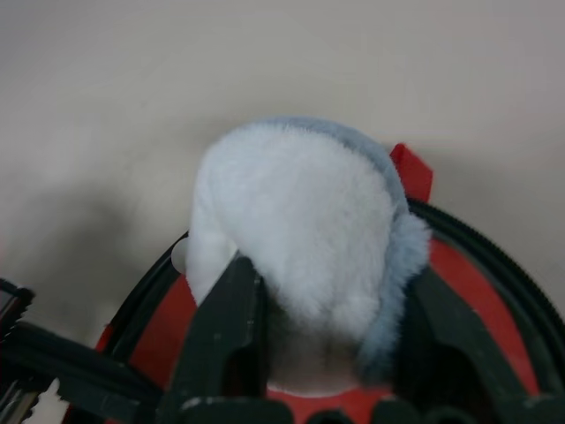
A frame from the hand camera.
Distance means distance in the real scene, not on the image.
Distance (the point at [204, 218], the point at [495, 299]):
4 inches.
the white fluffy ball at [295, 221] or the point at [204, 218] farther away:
The point at [204, 218].
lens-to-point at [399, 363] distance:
3 inches.
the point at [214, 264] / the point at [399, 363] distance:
2 inches.
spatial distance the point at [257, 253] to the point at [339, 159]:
1 inch.
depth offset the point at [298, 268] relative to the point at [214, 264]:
-1 inch.
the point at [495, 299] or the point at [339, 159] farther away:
The point at [495, 299].
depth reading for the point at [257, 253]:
3 inches.
